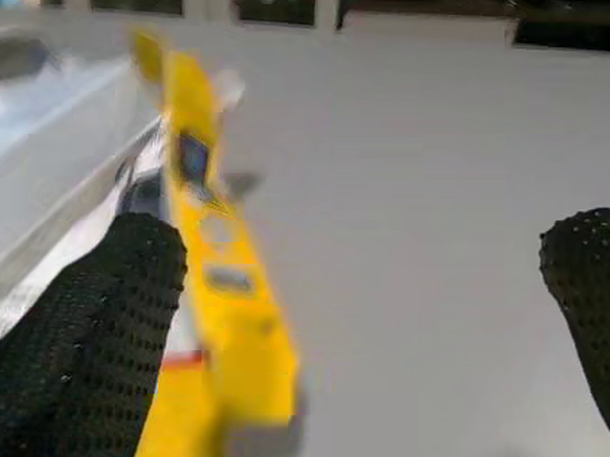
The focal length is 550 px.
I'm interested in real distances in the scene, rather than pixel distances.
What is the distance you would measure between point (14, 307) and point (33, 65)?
25.2cm

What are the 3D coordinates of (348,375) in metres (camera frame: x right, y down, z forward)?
(0.017, 0.055, 0.211)

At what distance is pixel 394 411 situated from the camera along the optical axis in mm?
197

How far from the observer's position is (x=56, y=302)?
71mm

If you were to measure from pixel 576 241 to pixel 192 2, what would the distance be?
134.8cm

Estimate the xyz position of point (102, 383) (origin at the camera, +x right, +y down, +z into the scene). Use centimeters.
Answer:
(-2.5, 1.9, 7.0)

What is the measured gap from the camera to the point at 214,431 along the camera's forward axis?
0.535 feet

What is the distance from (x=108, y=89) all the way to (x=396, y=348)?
0.172m

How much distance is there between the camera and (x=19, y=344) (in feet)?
0.216

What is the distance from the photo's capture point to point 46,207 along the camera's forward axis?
0.220 metres

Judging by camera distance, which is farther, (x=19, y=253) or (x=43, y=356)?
(x=19, y=253)

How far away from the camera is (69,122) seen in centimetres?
23.1

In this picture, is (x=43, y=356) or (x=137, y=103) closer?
(x=43, y=356)

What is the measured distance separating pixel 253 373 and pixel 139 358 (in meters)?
0.093

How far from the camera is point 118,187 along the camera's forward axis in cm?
25.3

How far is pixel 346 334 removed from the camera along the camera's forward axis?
228 millimetres

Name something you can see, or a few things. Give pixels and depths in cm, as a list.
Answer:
- yellow packet (203, 268): 18.5 cm

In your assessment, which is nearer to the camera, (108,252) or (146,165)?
(108,252)
